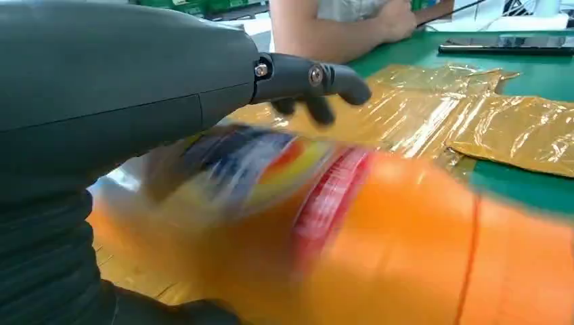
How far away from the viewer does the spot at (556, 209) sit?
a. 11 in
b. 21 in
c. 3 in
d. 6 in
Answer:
d
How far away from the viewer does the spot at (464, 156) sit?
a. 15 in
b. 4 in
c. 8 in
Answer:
c
